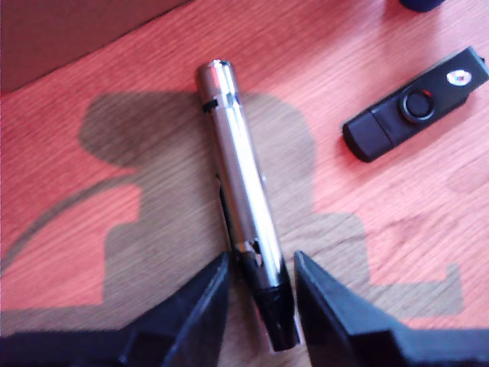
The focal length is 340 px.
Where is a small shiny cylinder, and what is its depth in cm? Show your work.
Pixel: (250, 225)
Opposite edges: (207, 63), (284, 349)
Apparent size = √((284 − 207)² + (349 − 63)²) = 296 px
Real size ≈ 10.9 cm
Depth = focal length × real size ÷ apparent size = 340 × 10.9 ÷ 296 = 12.5 cm
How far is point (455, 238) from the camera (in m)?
0.147
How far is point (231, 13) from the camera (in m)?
0.152
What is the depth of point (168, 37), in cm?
14.9
